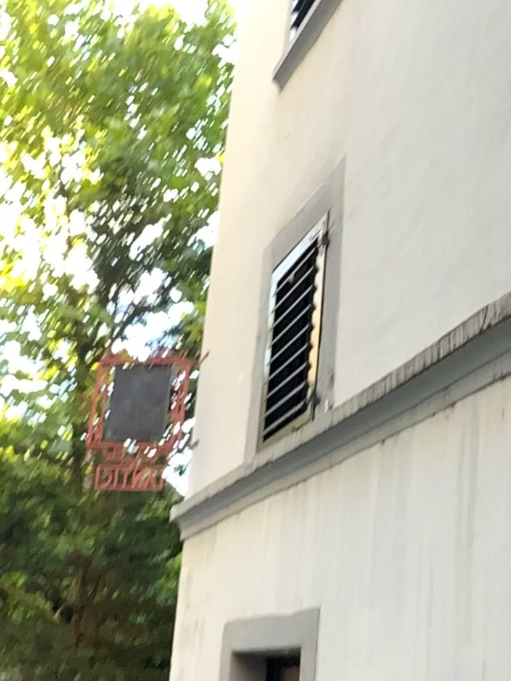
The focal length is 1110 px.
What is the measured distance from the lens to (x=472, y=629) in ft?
10.2

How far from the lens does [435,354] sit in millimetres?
3461

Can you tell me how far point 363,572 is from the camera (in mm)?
3959

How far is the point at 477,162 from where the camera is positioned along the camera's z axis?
3659 mm

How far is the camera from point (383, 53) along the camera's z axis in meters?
4.83

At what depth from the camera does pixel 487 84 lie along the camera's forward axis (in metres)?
3.70

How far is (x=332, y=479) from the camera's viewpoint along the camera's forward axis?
4.42 meters

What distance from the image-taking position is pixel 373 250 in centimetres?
450

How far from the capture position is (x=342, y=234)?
4.99 m
